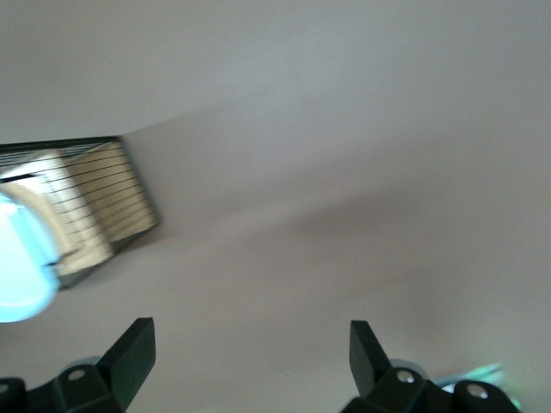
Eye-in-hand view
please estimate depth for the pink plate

There isn't a pink plate in this view.

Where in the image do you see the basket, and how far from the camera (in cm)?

[95, 207], 43 cm

